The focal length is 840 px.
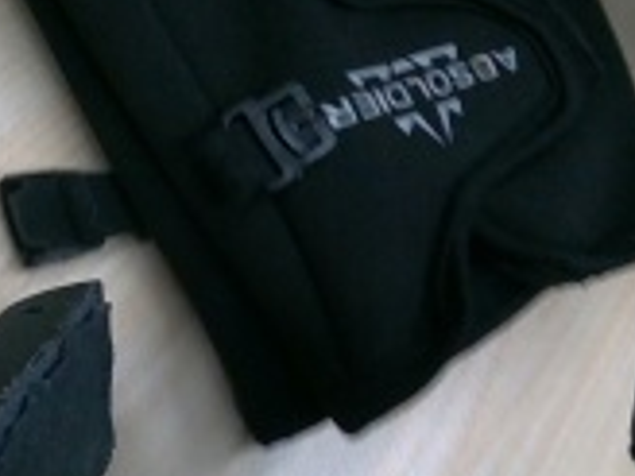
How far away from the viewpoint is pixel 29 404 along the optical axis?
0.072m

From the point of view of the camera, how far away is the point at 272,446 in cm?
13.4

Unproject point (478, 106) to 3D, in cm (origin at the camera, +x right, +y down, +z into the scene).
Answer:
(3.1, -2.5, 16.4)

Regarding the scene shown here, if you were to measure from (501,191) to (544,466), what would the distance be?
5.5 cm

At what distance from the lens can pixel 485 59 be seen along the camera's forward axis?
17.1 centimetres

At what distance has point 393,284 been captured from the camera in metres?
0.139

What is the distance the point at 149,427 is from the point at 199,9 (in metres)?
0.068

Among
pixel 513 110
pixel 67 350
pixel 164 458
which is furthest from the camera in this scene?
pixel 513 110

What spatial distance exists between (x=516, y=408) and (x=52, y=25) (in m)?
0.111

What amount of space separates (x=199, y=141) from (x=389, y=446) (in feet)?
0.205

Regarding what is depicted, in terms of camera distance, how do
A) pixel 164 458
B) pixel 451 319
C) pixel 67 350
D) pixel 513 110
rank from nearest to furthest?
pixel 67 350, pixel 164 458, pixel 451 319, pixel 513 110

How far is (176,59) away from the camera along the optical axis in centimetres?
13.3

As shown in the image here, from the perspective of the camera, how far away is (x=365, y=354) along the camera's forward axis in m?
0.135

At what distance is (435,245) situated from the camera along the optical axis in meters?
0.148

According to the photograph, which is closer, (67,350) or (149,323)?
(67,350)

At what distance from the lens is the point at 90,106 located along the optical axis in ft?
0.436

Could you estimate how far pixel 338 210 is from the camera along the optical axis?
0.451ft

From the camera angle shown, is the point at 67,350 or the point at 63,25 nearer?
the point at 67,350

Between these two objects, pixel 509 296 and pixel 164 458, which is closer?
pixel 164 458

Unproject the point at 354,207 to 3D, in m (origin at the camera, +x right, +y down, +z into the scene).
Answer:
(0.006, -0.005, 0.139)

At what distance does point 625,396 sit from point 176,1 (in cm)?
12.7

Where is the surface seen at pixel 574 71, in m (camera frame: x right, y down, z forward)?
(0.056, -0.036, 0.185)

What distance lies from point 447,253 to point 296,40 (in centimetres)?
4.5
